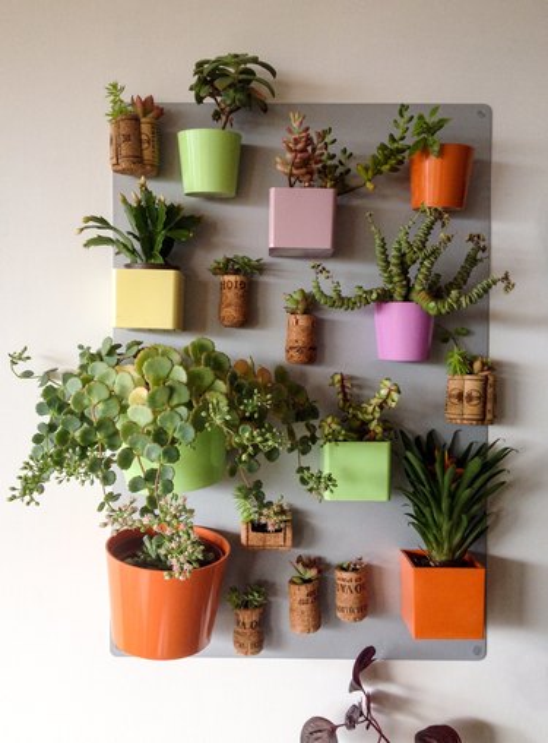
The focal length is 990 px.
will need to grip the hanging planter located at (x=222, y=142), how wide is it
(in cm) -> roughly 5.8 cm
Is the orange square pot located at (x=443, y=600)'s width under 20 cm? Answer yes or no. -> Yes.
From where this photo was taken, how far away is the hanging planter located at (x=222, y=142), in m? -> It's 0.803 m away.
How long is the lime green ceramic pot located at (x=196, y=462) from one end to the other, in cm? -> I make the lime green ceramic pot located at (x=196, y=462) about 8.0 cm.
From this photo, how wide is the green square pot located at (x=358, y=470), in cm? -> Best guess: 5.7 cm.
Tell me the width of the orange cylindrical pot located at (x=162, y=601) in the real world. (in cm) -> roughly 10.2 cm
